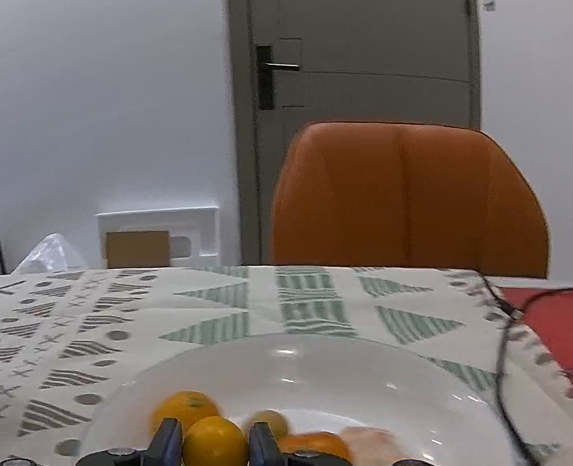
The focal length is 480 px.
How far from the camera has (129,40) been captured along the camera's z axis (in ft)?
5.34

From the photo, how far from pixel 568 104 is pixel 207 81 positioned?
3.891 ft

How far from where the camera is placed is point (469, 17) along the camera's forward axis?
1611mm

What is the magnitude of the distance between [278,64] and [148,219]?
744 mm

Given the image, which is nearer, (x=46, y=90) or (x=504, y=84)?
(x=504, y=84)

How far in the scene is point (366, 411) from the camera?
268 mm

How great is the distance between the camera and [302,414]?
0.901 ft

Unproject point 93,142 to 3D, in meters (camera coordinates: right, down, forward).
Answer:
(-0.717, -0.365, 1.721)

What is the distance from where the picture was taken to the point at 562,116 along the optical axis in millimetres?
1141

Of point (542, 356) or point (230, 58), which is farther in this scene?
point (230, 58)

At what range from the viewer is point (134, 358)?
1.146 feet

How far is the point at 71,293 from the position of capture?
48.4 centimetres

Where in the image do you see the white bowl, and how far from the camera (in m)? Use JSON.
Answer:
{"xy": [452, 379], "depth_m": 0.257}

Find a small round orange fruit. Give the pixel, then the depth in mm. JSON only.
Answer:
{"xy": [215, 448], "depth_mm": 114}

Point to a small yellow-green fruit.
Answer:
(273,419)

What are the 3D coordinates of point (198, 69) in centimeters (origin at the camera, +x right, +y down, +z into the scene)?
(-29.9, -59.8, 166.5)

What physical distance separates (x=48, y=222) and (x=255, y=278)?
5.157ft

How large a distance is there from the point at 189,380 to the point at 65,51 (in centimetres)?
174.6

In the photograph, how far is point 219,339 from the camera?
0.38 m

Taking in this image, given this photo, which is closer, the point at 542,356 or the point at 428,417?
the point at 428,417
